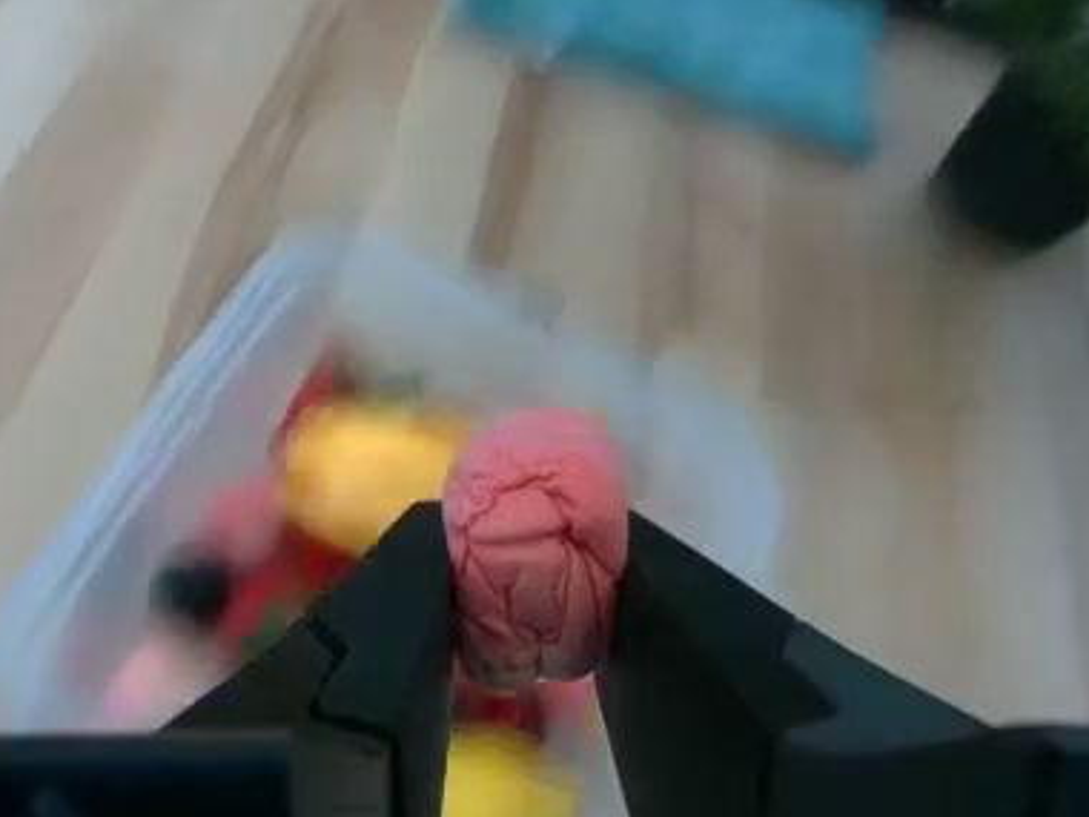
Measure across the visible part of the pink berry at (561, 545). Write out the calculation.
Real size ≈ 1.7 cm
Opposite edges: (452, 558), (626, 538)
Apparent size = √((626 - 452)² + (558 - 538)²) = 175 px
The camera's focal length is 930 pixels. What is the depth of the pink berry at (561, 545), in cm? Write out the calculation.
Distance = focal length × real size / apparent size = 930 × 1.7 / 175 = 9.0 cm
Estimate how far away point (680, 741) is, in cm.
7.6
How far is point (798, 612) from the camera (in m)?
0.335
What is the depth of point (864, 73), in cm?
50.1
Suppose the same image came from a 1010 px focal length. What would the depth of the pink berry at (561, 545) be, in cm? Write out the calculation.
Distance = focal length × real size / apparent size = 1010 × 1.7 / 175 = 9.8 cm
